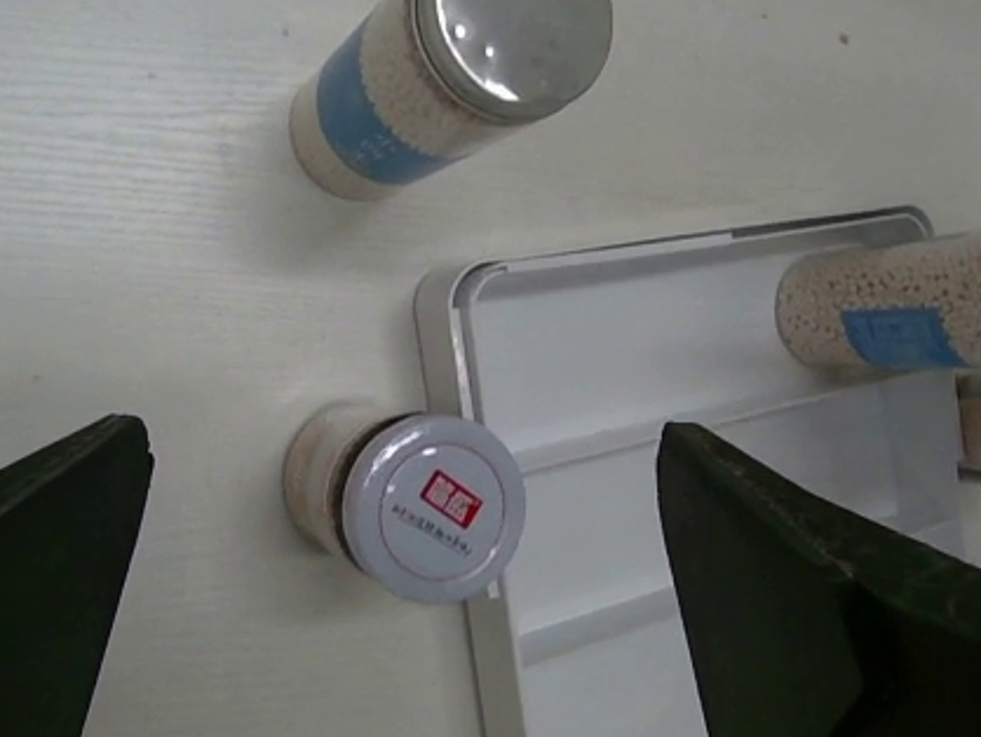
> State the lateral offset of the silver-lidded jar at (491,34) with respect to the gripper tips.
Laterally, the silver-lidded jar at (491,34) lies away from the gripper tips by 21 millimetres to the right.
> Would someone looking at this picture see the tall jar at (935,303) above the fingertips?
Yes.
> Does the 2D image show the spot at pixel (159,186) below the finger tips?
No.
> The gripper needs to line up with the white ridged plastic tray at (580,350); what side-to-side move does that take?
Lining my fingers up with the white ridged plastic tray takes a sideways move of 73 millimetres to the right.
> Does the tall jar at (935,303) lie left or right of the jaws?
Aligning the TCP with the tall jar at (935,303) requires a shift to the right.
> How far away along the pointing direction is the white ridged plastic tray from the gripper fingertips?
The approach-axis offset between the TCP and the white ridged plastic tray is 181 millimetres.
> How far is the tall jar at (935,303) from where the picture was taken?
The tall jar at (935,303) sits 386 millimetres from the camera.
